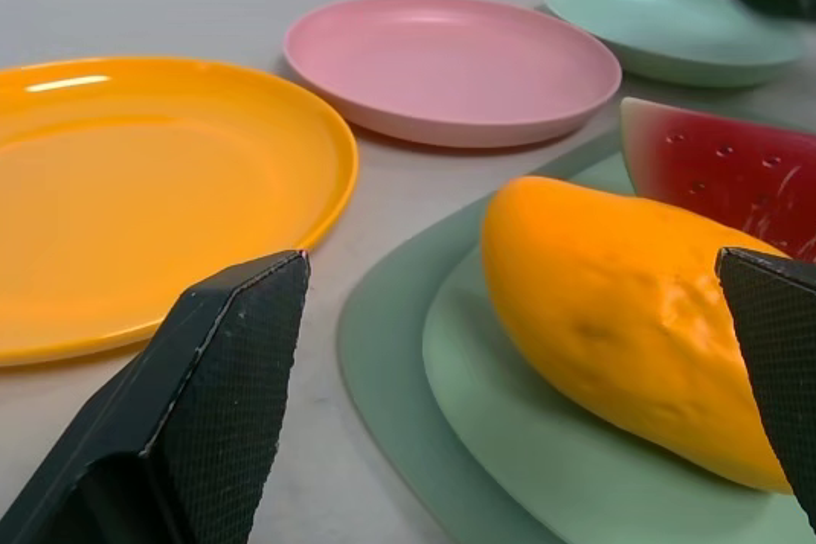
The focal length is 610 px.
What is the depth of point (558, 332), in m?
0.147
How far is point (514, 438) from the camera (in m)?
0.155
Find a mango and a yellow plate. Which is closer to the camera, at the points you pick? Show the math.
Mango: pixel (604, 290), depth ≈ 14.0 cm
Yellow plate: pixel (133, 176), depth ≈ 24.0 cm
Depths: 14.0 < 24.0
Closer: mango
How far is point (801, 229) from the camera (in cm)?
19.0
